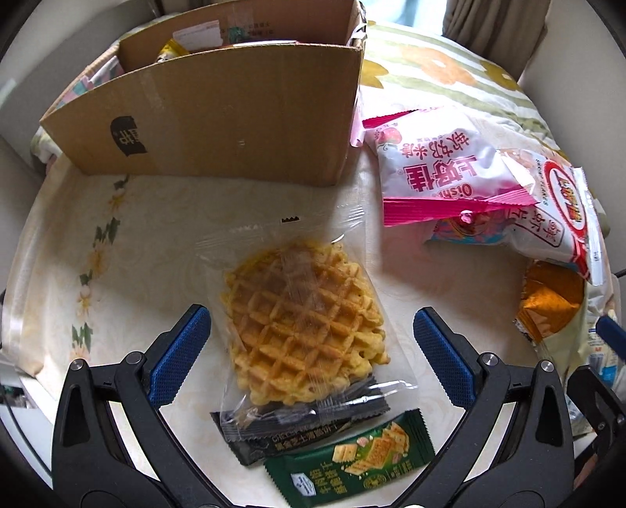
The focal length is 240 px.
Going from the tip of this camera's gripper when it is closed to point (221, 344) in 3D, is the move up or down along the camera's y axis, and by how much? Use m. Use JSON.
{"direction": "down", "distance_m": 0.029}

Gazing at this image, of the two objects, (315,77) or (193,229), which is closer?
(315,77)

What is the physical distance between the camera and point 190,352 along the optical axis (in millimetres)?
84

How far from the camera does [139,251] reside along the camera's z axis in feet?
0.496

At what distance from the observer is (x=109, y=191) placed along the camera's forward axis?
6.87 inches

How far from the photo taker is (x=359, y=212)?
162mm

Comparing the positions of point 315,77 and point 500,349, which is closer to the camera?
point 315,77

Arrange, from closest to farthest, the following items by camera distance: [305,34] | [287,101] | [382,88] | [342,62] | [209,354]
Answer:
[342,62] → [287,101] → [209,354] → [305,34] → [382,88]

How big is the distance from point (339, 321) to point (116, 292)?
0.168 metres

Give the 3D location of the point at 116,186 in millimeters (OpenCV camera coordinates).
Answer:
(-196, -52, 176)

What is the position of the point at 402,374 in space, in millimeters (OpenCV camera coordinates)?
(53, 82, 120)

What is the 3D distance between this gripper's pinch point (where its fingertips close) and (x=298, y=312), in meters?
0.020

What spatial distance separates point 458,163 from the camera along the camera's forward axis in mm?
134

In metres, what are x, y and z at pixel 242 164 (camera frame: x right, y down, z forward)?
(-0.049, -0.051, 0.156)

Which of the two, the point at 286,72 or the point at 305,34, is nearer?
the point at 286,72

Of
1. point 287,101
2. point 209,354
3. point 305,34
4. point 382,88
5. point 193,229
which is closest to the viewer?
point 287,101

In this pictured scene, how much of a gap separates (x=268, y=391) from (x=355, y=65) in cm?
15.2

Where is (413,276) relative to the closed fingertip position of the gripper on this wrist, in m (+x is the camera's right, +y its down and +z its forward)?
(0.065, -0.010, 0.013)

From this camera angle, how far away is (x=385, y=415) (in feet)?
0.357

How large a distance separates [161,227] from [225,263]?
0.066 meters

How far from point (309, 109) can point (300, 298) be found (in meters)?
0.093

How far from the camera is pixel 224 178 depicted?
0.173 metres

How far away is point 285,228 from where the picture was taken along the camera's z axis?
0.157 m

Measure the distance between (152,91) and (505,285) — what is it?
0.890ft

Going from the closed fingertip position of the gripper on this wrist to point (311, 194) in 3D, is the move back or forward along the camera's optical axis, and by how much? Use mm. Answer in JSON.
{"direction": "forward", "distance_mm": 37}

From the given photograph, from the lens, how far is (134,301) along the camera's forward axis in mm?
136

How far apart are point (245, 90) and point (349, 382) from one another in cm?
15.2
